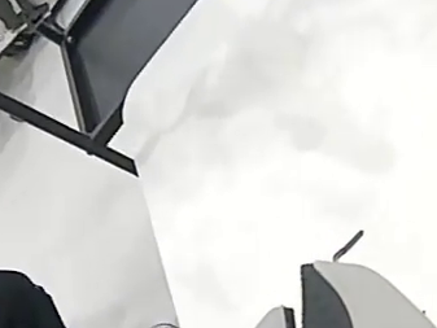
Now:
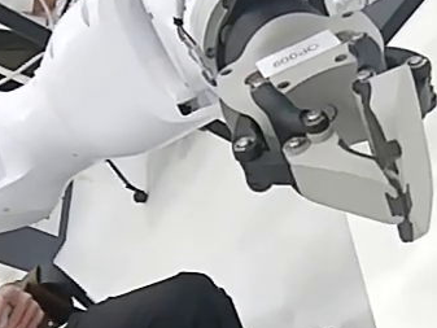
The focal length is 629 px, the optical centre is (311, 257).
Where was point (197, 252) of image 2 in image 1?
[18, 250]
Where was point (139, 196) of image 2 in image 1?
out of view
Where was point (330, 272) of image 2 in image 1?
[163, 264]
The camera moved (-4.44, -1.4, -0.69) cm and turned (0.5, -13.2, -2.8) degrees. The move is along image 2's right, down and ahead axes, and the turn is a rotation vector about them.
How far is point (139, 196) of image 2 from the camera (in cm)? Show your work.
Same point in image 1: out of view, so can't triangulate
Estimated depth: about 258.3 cm
